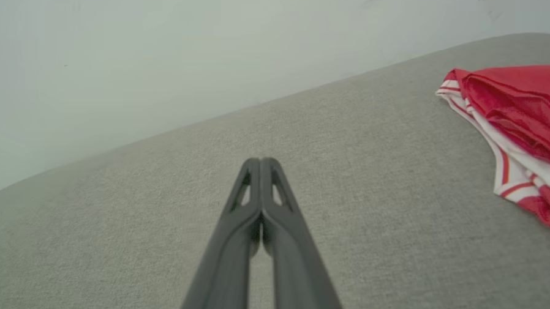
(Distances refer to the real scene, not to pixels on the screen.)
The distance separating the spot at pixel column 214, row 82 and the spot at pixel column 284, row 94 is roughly 0.156m.
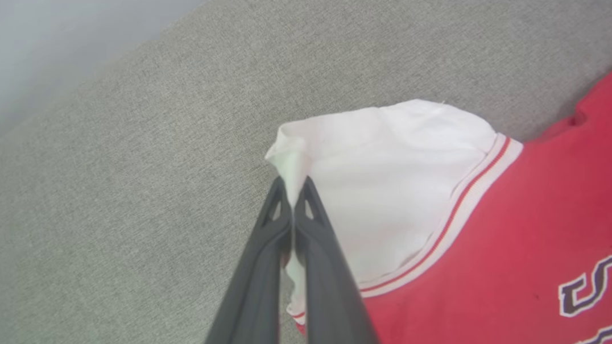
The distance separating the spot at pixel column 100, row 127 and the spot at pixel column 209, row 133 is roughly 0.094m.
